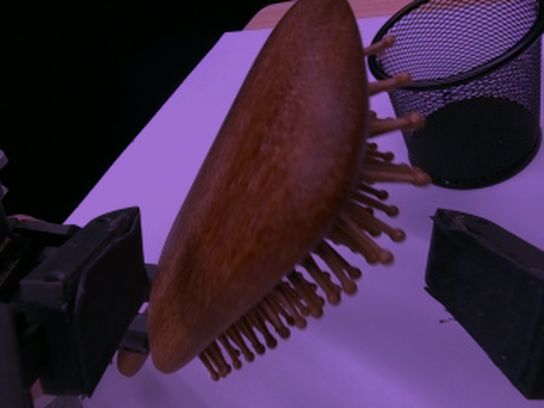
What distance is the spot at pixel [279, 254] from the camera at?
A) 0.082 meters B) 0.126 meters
A
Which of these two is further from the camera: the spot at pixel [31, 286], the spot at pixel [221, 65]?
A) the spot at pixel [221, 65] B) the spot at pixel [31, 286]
A
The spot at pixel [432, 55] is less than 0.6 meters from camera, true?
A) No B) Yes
B
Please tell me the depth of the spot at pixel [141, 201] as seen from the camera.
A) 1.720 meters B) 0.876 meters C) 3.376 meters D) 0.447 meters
D
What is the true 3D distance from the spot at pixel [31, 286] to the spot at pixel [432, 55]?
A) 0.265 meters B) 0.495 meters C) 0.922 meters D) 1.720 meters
A
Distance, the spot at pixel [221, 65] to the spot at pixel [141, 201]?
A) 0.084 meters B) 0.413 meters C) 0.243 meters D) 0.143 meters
C
